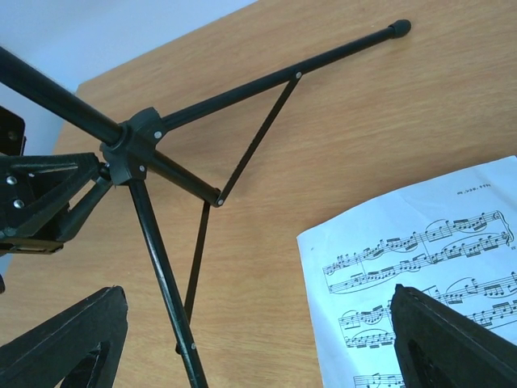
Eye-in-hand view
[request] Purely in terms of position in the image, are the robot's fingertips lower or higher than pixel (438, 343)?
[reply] higher
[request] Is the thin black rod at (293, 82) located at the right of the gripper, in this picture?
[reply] yes
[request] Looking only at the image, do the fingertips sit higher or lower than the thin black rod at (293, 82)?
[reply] lower
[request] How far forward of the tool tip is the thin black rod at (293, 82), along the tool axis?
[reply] 0.267 m
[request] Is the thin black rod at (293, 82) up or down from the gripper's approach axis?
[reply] up
